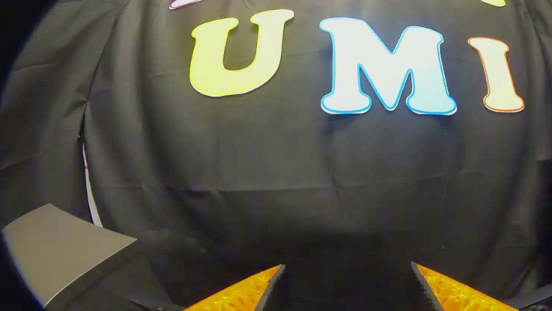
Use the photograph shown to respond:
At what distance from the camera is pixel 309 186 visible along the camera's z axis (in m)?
0.570

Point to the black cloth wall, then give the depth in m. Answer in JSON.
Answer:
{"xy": [346, 195], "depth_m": 0.545}

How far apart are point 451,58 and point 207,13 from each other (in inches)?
31.16

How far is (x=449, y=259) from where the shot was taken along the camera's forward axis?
50.0 centimetres

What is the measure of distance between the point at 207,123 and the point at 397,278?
2.334 feet

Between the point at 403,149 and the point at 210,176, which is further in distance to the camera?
the point at 210,176

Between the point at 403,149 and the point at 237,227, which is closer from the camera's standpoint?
the point at 403,149

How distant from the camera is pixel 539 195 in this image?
1.378 ft

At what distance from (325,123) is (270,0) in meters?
0.522

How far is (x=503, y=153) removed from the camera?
46.3cm

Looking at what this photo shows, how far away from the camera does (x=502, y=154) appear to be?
465mm

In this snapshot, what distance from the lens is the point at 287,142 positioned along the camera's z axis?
0.593 m

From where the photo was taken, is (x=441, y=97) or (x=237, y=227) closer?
(x=441, y=97)

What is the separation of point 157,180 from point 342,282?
64.4 cm

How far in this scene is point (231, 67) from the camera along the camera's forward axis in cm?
65.8

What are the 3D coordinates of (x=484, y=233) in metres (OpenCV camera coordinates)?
(0.583, 0.258, 0.481)

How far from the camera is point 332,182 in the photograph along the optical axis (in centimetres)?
55.5

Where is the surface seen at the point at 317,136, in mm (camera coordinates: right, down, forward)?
(97, -51, 569)
